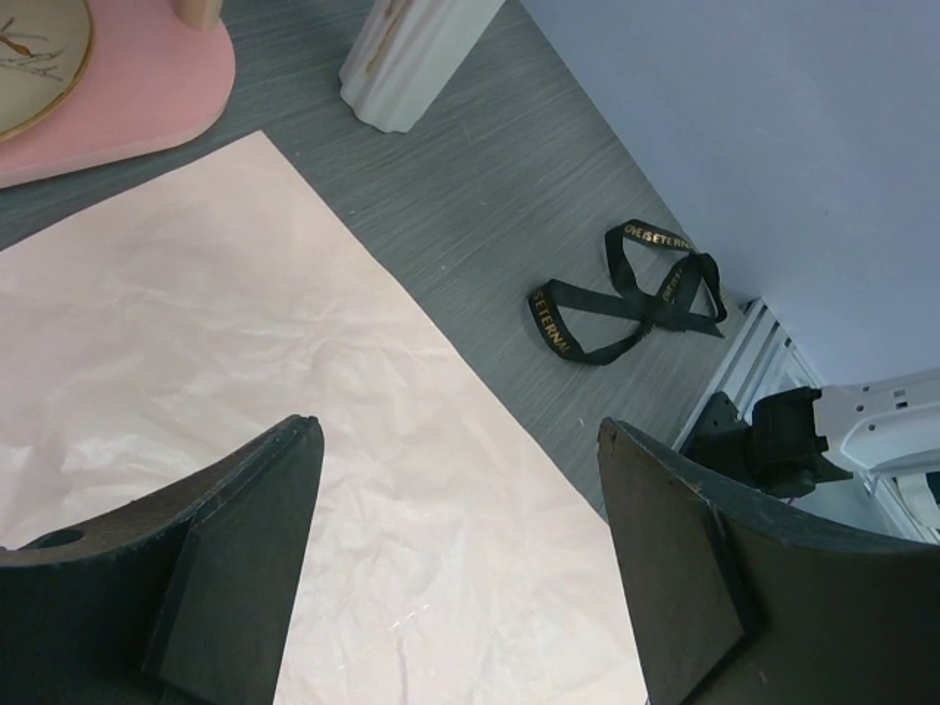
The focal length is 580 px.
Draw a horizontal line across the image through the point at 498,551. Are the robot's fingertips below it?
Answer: no
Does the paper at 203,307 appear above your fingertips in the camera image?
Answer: yes
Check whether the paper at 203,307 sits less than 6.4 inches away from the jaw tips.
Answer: no
